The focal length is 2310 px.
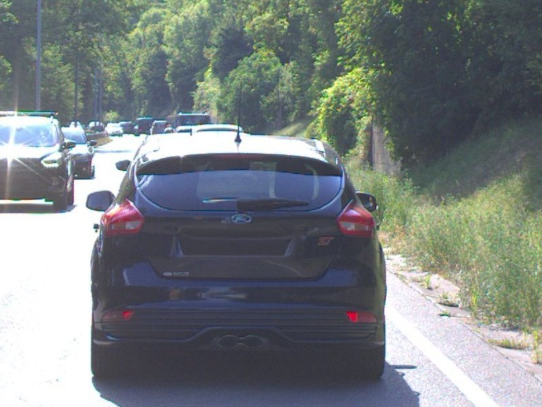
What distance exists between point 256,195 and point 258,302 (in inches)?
24.8

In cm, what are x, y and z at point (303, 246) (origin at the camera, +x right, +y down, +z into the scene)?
(18, 24, 1298)

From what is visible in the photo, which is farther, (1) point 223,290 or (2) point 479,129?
(2) point 479,129

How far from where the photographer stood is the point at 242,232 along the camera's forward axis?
13081 millimetres

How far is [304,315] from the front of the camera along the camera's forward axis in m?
13.1

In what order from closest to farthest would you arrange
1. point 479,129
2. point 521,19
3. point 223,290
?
point 223,290
point 521,19
point 479,129

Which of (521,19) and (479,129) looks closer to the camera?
(521,19)

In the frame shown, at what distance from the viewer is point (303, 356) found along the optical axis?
13.4m

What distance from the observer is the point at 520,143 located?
134 ft

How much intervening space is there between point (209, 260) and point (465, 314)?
6231 mm

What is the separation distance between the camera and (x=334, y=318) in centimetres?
1309

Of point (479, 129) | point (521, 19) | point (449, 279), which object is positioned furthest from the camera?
point (479, 129)

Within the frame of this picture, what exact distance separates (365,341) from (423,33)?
32091mm

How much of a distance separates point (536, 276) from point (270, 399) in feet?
17.1

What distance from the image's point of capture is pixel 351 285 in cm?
1314

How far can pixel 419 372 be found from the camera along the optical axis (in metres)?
14.6

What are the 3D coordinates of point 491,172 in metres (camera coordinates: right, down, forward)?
(3.75, -0.53, 39.21)

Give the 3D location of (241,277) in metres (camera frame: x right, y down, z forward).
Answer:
(-0.17, 0.42, 13.12)

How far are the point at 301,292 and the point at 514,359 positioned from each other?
9.10 ft

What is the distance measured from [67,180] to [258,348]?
3019cm

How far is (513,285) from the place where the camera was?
1956 cm

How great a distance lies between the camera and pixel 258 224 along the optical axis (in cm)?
1297
